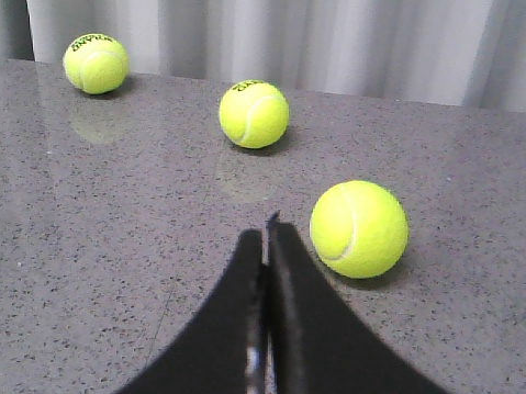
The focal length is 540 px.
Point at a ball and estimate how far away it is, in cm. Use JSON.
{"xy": [358, 227], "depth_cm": 35.3}
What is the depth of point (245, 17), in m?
0.656
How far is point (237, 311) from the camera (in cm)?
8.1
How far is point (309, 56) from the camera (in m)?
0.692
